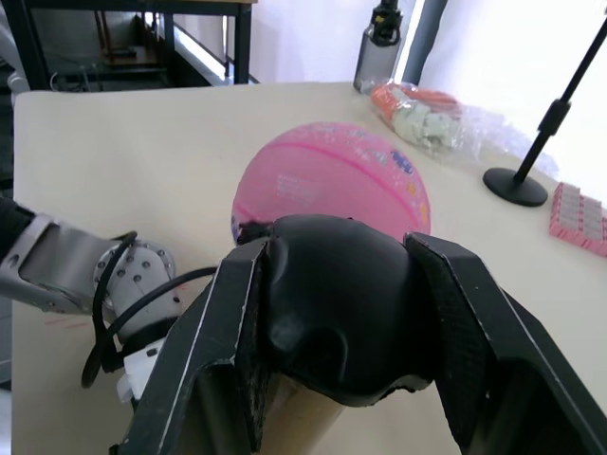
Width-wise, the black handle comes in at 0.034m.
The black handle sits 0.067m from the camera.
